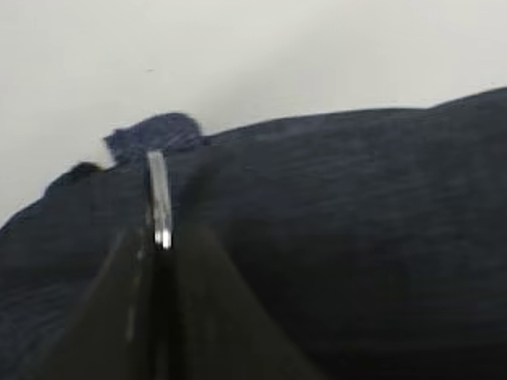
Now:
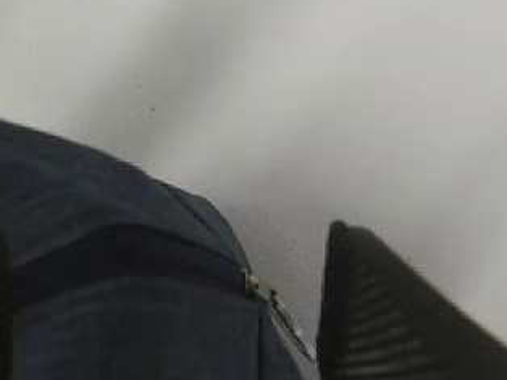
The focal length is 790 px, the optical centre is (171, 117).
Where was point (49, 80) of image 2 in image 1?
[375, 69]
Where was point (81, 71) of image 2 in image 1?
[412, 69]
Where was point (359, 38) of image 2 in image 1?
out of view
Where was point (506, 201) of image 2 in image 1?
out of view
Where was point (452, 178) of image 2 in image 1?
out of view
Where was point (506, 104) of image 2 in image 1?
out of view
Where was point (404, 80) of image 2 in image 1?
out of view
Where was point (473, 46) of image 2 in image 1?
out of view
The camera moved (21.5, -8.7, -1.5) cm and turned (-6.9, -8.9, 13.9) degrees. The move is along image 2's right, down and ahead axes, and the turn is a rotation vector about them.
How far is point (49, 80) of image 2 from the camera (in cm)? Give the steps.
Same point in image 1: (375, 69)
Lens distortion: small
With the camera's turn undone = (375, 69) rotated by (6.9, 8.9, -13.9) degrees = (486, -99)
Shift in x = 486 - 49 = 437 px
Pixels from centre = 486 - 171 = 315 px
Depth = (focal length · move right - pixels from centre · move ahead) / shift = (790 · 21.5 - 315 · (-1.5)) / 437 = (16985 - (-472.5)) / 437 = 17457.5 / 437 = 39.9 cm
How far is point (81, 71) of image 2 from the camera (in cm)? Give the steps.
Same point in image 1: (412, 69)
Lens distortion: small
With the camera's turn undone = (412, 69) rotated by (6.9, 8.9, -13.9) degrees = (527, -110)
Shift in x = 527 - 81 = 446 px
Pixels from centre = 527 - 171 = 356 px
Depth = (focal length · move right - pixels from centre · move ahead) / shift = (790 · 21.5 - 356 · (-1.5)) / 446 = (16985 - (-534)) / 446 = 17519 / 446 = 39.3 cm
